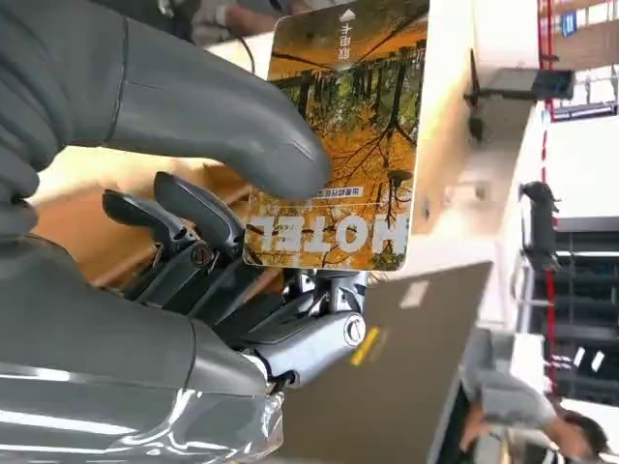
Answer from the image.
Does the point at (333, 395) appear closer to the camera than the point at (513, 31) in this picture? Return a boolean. True
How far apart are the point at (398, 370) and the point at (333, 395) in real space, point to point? 0.081 m
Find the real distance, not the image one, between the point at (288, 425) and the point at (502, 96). 1.666 m
